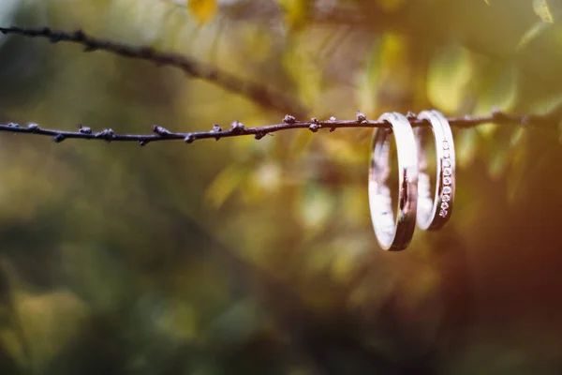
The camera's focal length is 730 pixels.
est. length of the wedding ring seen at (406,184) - 0.021 m
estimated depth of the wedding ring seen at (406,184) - 0.108 m
